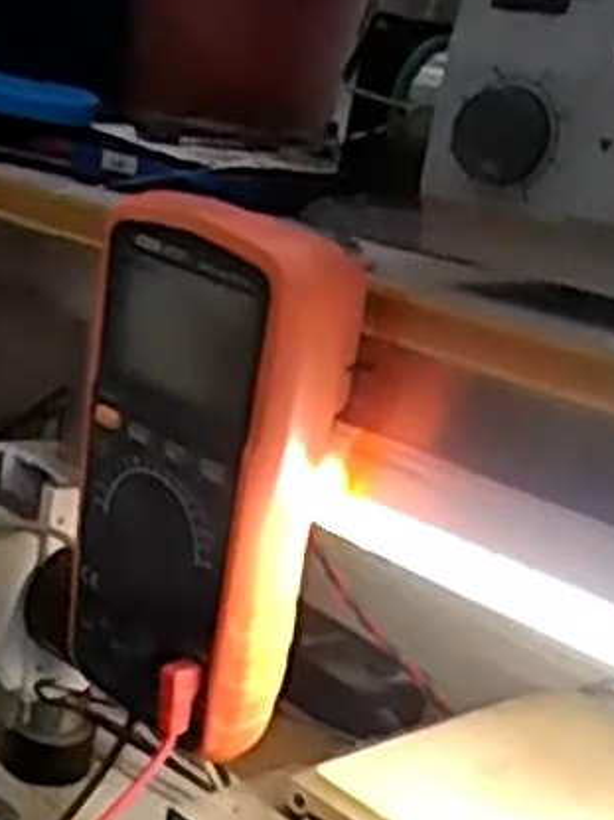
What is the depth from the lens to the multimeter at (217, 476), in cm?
45.2
